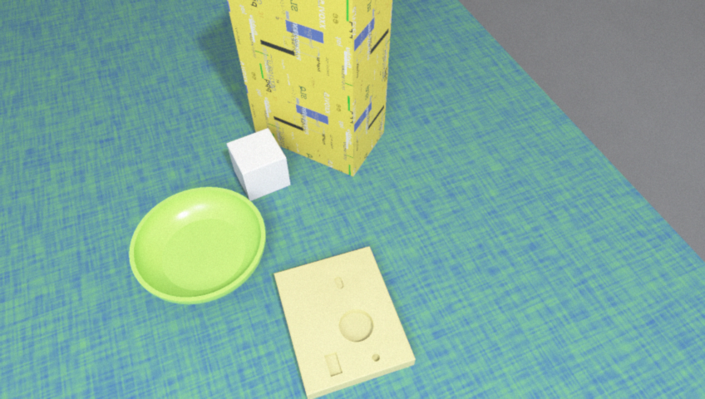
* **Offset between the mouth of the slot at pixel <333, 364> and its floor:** 4 mm
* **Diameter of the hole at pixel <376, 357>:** 5 mm
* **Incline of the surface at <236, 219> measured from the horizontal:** 32°
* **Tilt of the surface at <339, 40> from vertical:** 0°
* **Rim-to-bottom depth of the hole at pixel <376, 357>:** 5 mm
